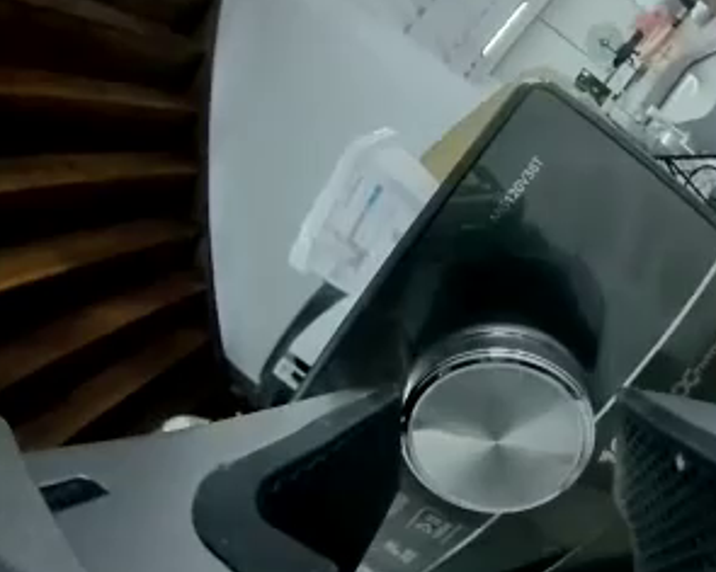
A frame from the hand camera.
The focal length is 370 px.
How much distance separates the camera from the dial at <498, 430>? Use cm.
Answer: 10.5 centimeters
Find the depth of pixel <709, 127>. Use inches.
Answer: 17.7 inches
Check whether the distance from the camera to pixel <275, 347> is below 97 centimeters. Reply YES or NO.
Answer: NO
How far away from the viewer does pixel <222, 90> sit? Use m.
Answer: 1.655 meters
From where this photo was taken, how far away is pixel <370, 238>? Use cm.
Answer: 33.3 centimeters
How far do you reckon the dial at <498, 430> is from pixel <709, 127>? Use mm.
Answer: 798 millimeters
